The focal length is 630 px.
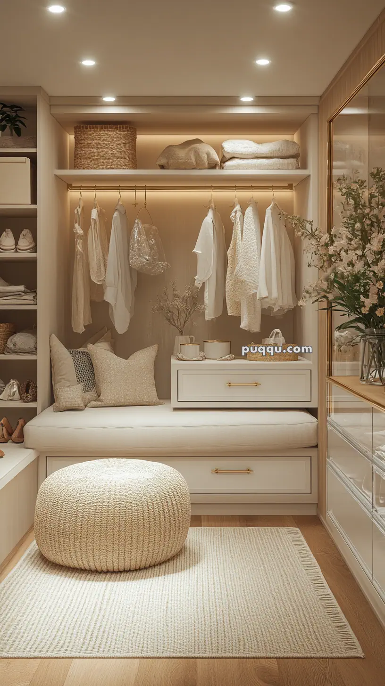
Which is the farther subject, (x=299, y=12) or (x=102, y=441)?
(x=102, y=441)

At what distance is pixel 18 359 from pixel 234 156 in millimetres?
1857

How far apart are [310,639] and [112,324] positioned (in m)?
2.70

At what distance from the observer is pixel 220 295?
415 centimetres

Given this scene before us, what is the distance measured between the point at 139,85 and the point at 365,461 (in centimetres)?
239

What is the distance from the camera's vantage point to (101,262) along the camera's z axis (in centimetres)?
411

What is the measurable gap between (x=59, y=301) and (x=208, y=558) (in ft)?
6.43

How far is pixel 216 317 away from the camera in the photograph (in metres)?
4.41

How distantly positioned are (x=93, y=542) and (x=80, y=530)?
3.0 inches

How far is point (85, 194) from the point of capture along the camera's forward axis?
443 cm

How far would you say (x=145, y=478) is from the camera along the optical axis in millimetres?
2930

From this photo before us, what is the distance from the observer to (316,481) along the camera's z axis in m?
3.67

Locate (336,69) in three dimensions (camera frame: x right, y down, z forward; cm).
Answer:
(75, -142, 327)

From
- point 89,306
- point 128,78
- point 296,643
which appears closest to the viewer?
point 296,643

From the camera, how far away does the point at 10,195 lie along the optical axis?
373cm

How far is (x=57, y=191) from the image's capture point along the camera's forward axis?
159 inches

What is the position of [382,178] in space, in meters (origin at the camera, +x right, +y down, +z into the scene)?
(0.78, -0.68, 2.60)

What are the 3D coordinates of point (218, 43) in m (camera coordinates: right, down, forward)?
(0.12, -1.40, 2.93)

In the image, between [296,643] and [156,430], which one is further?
[156,430]

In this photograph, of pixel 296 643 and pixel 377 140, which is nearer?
pixel 296 643

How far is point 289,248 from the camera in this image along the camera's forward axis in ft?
13.4

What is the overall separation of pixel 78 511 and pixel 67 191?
95.6 inches

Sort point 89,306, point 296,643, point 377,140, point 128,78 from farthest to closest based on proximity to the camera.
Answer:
point 89,306, point 128,78, point 377,140, point 296,643
